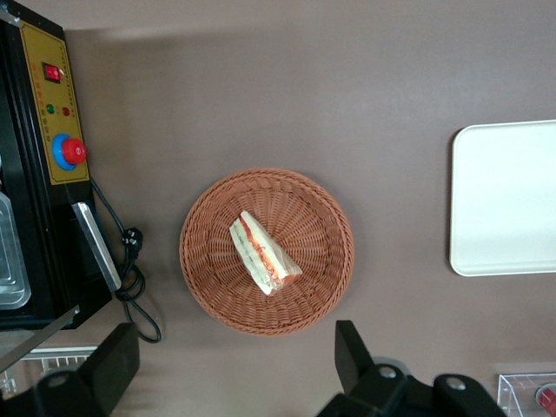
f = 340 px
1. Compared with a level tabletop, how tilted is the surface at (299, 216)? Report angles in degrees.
2 deg.
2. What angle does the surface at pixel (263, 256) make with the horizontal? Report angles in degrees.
42 deg.
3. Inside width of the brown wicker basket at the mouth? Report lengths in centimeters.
27.5 centimeters.
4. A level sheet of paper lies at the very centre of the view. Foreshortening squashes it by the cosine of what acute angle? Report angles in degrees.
10 deg.
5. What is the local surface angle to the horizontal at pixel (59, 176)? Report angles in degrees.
89 deg.
